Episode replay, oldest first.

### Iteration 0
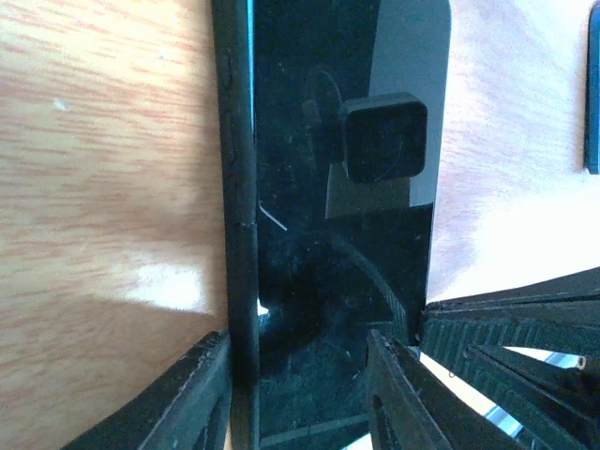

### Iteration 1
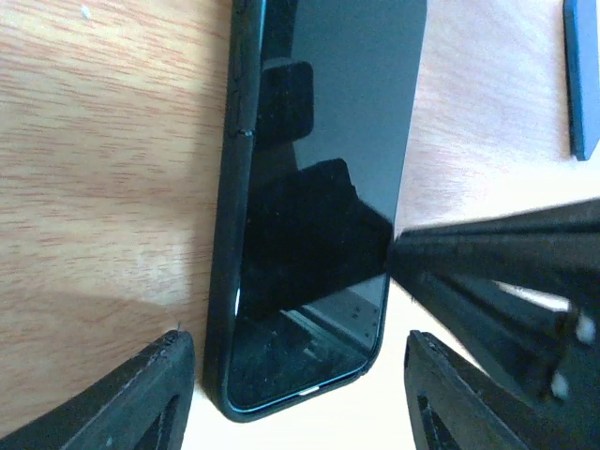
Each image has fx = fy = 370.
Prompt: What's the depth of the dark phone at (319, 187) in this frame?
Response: Estimated at 11.6 centimeters.

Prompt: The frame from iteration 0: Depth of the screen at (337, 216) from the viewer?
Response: Estimated at 10.7 centimeters.

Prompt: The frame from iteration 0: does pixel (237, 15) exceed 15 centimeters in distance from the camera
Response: Nope

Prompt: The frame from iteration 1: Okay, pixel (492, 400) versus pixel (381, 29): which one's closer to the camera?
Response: The nearer one is pixel (492, 400).

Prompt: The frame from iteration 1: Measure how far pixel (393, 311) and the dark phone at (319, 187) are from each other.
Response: 8.4 centimeters or so.

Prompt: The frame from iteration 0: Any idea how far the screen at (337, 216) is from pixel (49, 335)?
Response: It's about 7.4 centimeters.

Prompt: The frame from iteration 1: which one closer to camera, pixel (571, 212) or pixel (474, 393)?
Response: That would be pixel (474, 393).

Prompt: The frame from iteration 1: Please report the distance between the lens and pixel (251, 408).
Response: I'd say 10.9 centimeters.

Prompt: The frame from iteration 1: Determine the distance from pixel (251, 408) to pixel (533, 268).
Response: approx 8.8 centimeters

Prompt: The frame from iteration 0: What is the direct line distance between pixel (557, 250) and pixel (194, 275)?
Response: approx 33.5 centimeters

